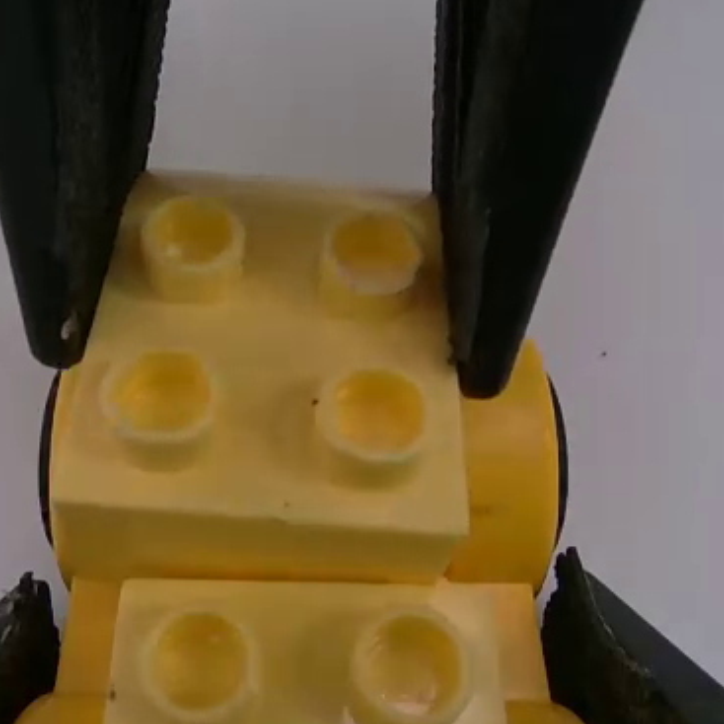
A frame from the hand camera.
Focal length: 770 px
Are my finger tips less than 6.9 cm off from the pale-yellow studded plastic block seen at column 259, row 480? yes
